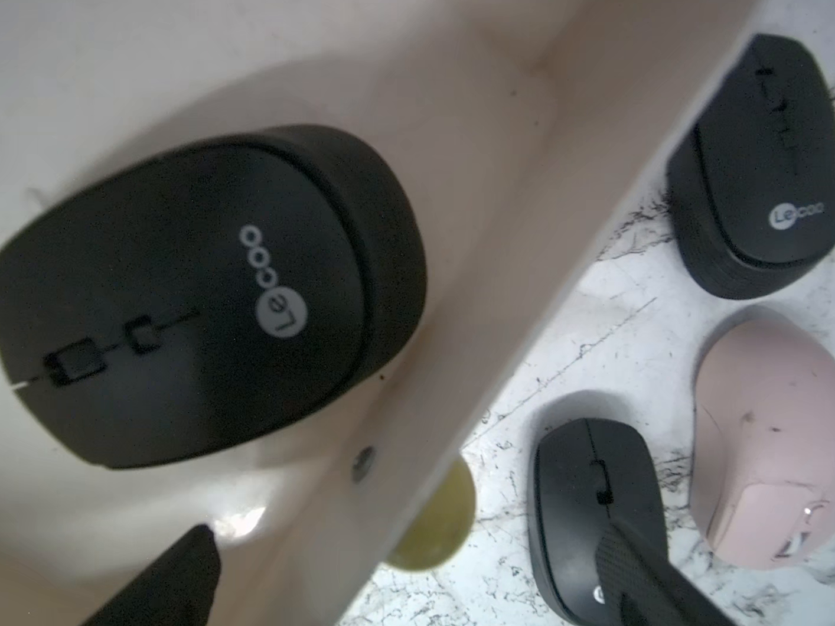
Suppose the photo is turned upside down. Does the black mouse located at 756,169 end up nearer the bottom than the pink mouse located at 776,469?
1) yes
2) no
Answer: 1)
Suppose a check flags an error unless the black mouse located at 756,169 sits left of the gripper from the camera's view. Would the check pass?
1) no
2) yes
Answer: 1)
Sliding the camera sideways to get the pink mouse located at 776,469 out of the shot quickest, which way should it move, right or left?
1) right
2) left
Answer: 2)
